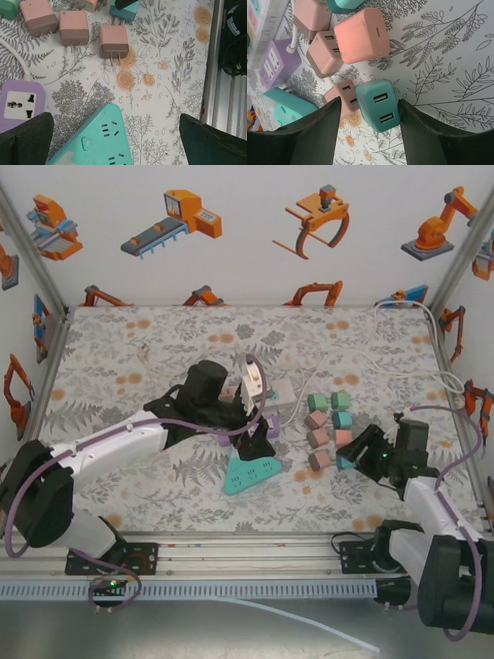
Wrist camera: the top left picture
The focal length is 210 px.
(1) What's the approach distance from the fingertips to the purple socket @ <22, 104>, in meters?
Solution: It's 0.067 m.
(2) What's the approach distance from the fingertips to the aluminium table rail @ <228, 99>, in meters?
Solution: It's 0.141 m.
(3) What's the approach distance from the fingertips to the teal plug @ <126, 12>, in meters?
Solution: It's 0.223 m.
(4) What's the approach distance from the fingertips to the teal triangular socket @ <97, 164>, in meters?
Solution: It's 0.010 m.
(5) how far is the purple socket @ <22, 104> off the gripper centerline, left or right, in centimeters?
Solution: From here, 11.4 cm to the left.
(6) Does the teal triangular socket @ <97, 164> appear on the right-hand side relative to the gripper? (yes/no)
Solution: no
